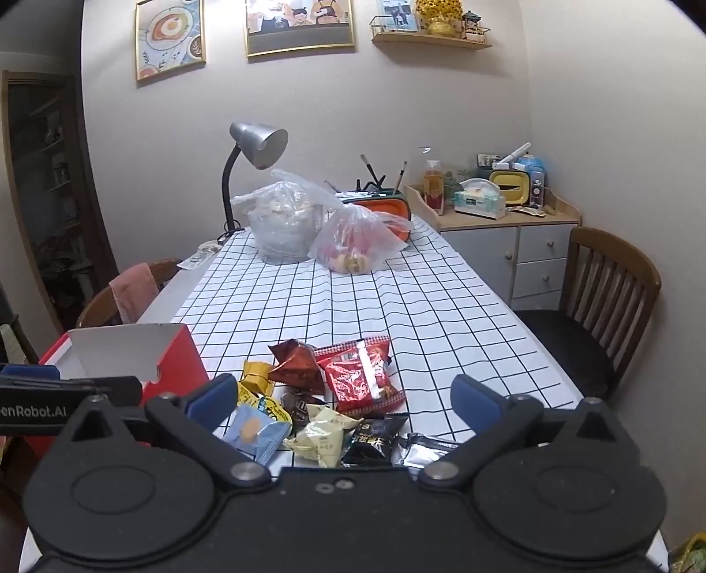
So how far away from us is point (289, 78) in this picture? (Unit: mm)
950 mm
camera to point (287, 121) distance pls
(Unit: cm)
102.5 cm
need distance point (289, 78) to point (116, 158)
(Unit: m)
0.748 m
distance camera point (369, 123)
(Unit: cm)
105.5 cm
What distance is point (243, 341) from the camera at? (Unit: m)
0.556 m
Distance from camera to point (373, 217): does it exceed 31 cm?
yes
